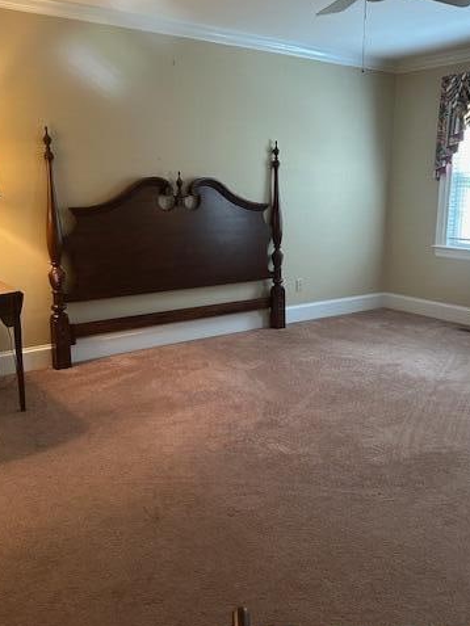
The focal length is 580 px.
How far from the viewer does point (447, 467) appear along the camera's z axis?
278cm

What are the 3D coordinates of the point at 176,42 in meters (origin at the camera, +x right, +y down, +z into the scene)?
(-0.45, -2.07, 4.33)

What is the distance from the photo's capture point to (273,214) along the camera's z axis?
5.05m

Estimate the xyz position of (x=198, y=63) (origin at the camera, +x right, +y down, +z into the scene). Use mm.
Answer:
(-285, -1969, 4468)

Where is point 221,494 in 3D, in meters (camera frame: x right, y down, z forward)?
(-0.06, 0.78, 2.54)

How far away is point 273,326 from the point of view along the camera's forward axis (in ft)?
17.2

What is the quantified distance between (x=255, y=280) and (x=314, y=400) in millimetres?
1719

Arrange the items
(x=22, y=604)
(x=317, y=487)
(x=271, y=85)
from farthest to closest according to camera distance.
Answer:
(x=271, y=85), (x=317, y=487), (x=22, y=604)

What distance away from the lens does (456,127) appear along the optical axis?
5.22 metres

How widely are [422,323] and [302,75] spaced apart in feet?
8.36

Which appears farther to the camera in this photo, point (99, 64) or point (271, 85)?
point (271, 85)

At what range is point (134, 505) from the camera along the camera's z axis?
2448mm

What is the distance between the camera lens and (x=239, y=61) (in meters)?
4.68

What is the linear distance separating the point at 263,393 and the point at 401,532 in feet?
4.99

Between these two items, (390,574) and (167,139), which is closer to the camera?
(390,574)

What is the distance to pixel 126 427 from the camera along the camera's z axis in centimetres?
318

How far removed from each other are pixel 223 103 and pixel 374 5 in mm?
1416

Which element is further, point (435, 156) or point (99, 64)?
point (435, 156)

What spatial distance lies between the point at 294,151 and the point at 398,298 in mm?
1984

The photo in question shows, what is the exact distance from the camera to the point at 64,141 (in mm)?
3982

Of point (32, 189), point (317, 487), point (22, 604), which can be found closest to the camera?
point (22, 604)

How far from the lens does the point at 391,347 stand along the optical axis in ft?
15.5

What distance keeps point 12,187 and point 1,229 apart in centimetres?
29
